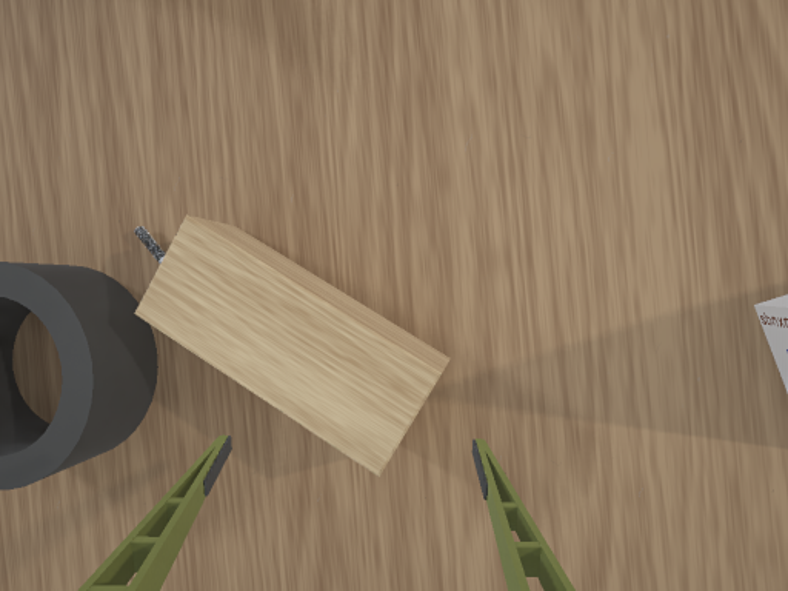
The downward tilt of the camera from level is 79 deg.
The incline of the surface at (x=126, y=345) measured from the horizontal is 90 deg.
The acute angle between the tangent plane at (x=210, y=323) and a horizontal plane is 0 deg.
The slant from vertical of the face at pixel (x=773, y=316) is 0 deg.
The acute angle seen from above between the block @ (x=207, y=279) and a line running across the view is 31 deg.
